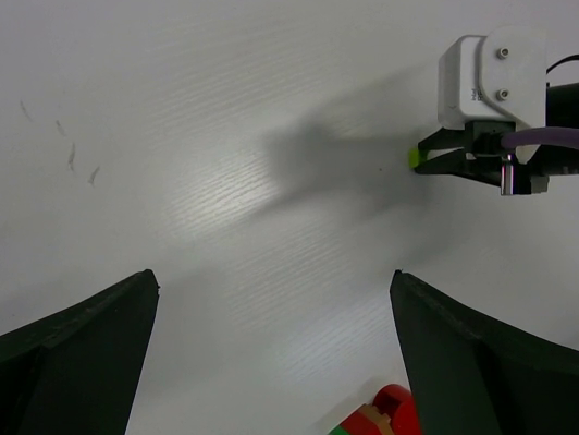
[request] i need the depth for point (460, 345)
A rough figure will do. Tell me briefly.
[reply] That's 9 centimeters.
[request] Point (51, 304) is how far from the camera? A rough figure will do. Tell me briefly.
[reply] The camera is 27 centimeters from point (51, 304).
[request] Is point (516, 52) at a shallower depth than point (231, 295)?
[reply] yes
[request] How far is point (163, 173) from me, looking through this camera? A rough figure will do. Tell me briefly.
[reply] Looks like 30 centimeters.
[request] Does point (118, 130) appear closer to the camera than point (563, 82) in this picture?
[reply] yes
